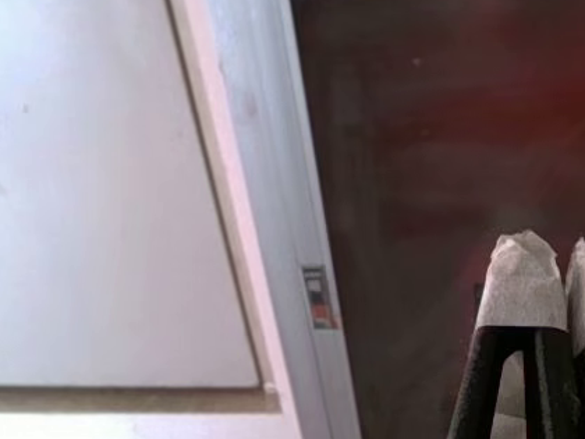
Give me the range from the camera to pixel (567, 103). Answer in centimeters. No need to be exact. 80 cm
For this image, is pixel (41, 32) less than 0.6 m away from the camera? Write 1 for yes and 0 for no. 0
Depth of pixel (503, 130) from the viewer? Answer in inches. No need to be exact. 33 in
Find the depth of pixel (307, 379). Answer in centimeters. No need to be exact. 107 cm
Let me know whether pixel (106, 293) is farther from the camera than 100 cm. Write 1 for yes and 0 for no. 1
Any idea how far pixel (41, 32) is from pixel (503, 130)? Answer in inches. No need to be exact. 23 in
